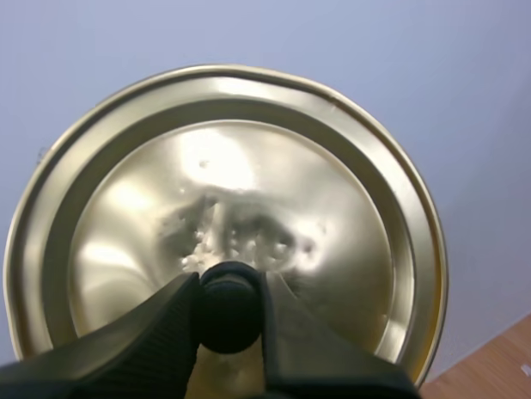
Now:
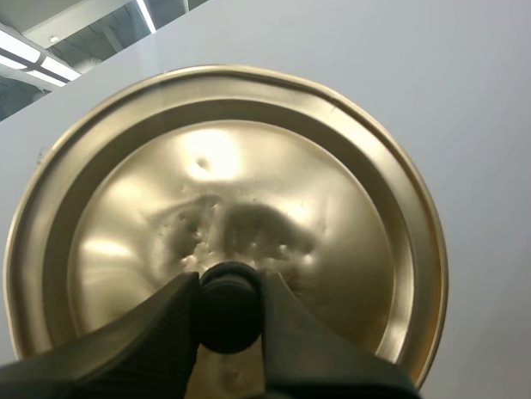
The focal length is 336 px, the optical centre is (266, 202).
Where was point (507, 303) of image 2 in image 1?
[456, 237]
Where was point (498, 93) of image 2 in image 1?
[473, 13]
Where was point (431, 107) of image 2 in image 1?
[402, 26]
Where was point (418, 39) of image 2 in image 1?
out of view
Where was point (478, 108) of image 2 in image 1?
[450, 30]
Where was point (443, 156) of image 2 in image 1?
[410, 83]
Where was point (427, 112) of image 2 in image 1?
[397, 31]
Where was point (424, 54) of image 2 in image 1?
out of view
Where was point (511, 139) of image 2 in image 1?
[480, 68]
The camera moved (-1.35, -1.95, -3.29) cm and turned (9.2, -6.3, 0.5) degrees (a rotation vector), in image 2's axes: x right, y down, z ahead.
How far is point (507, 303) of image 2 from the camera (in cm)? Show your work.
In image 1: (456, 237)
Lens distortion: small
With the camera's turn undone = (456, 237) rotated by (-9.2, 6.3, -0.5) degrees = (516, 296)
Shift in x = 516 - 507 = 9 px, too small to triangulate
Depth ≈ 44.8 cm
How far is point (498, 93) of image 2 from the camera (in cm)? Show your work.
In image 1: (473, 13)
Lens distortion: small
With the camera's turn undone = (473, 13) rotated by (-9.2, 6.3, -0.5) degrees = (508, 66)
Shift in y = 66 - 93 = -27 px
Pixels from centre = 66 - 202 = -136 px
Depth = (focal length × move down - pixels from centre × move ahead) / shift = (336 × (-1.95) - (-136) × (-3.29)) / (-27) = (-655.2 - 447.44) / (-27) = -1102.64 / (-27) = 40.8 cm
